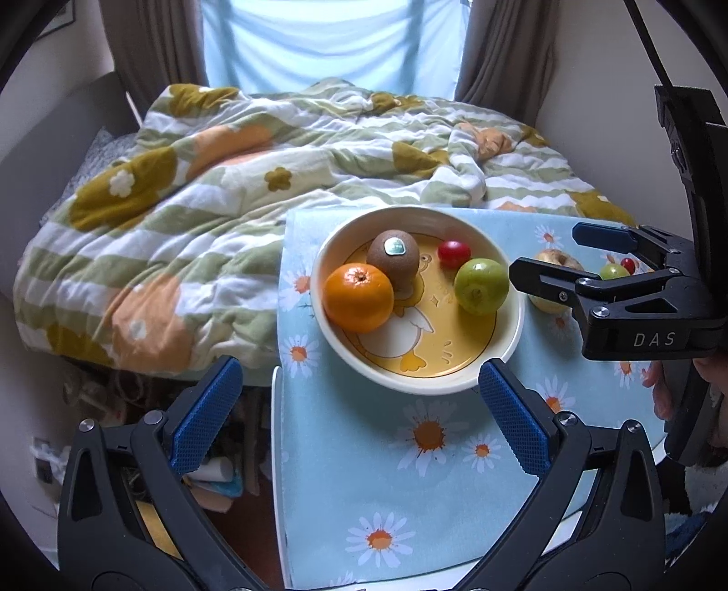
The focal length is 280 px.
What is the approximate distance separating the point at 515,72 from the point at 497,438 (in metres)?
1.581

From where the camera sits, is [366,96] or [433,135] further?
[366,96]

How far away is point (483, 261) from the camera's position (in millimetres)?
236

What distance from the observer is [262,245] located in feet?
1.647

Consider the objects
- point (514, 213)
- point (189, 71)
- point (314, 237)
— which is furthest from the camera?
point (189, 71)

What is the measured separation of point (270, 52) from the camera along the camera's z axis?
98.0cm

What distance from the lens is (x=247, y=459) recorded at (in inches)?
22.13

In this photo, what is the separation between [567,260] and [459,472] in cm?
23.6

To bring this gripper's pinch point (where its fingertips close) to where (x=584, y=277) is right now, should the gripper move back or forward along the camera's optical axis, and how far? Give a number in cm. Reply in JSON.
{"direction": "back", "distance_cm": 3.2}

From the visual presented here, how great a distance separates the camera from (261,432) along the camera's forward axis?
617mm

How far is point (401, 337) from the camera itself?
24.3 cm

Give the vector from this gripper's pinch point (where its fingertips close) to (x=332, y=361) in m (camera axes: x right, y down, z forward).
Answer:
(-0.025, 0.037, 0.102)

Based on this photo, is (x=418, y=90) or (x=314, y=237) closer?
(x=314, y=237)

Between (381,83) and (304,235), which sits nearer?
(304,235)

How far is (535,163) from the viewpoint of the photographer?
801 mm

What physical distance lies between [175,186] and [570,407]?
0.872 metres

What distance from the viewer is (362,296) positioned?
210 millimetres

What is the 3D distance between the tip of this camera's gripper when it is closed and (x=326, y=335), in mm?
84

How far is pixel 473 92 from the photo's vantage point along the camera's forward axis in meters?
1.123

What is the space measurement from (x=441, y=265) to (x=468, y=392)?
5.28 inches

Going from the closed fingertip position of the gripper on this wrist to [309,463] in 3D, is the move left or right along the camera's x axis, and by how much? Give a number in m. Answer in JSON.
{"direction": "left", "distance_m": 0.041}

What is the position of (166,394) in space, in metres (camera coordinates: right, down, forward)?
(-0.559, 0.332, 0.607)

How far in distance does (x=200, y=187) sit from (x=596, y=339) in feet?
2.358

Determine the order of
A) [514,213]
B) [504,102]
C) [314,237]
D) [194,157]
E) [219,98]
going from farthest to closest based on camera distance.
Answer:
1. [504,102]
2. [219,98]
3. [194,157]
4. [514,213]
5. [314,237]

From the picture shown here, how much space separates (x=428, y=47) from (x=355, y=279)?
4.871 ft

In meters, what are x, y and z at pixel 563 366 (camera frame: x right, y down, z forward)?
(0.215, 0.095, 0.232)

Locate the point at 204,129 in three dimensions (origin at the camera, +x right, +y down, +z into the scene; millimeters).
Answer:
(-465, -440, 648)
